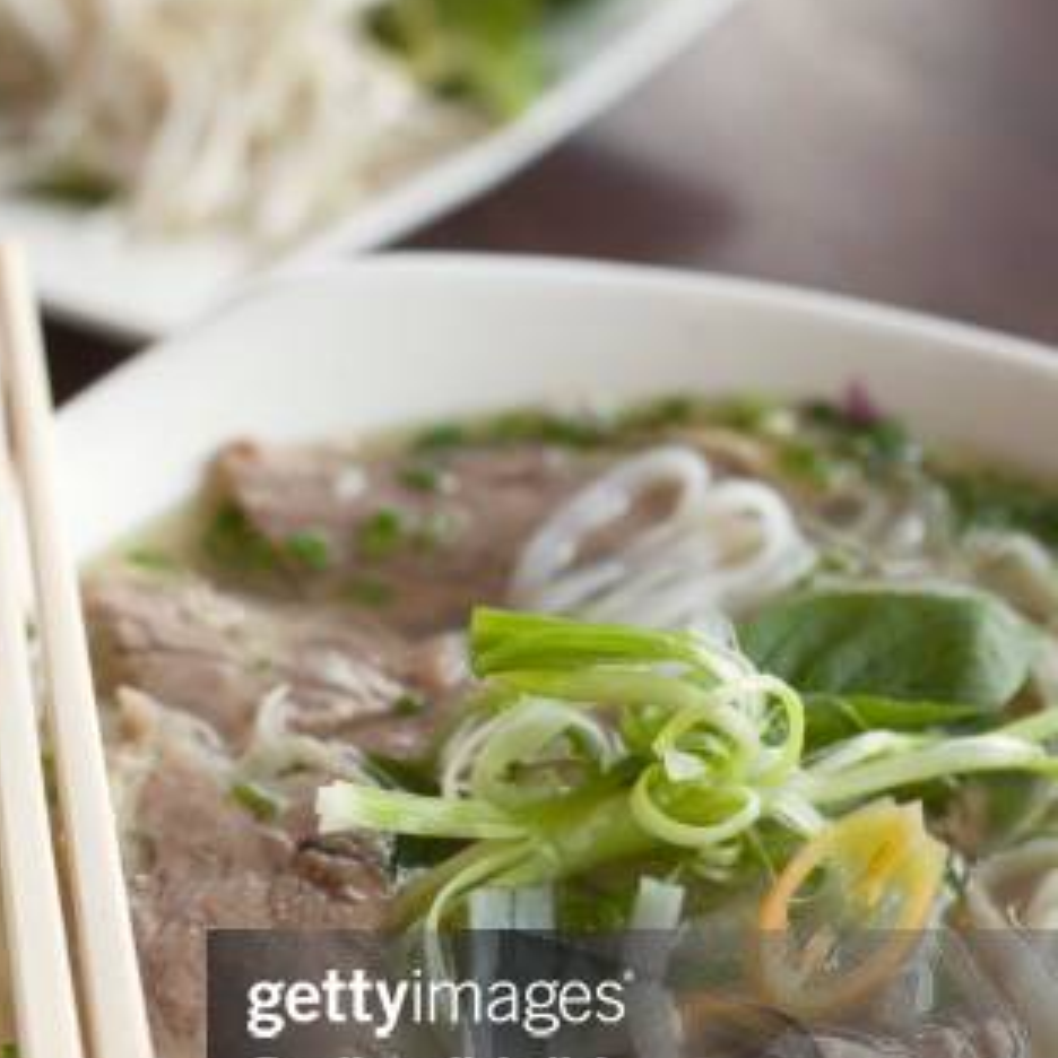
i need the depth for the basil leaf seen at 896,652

51.5 centimeters.

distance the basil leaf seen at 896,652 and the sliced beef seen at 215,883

~10.3 centimeters

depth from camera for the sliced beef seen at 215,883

50.1 centimeters or so.

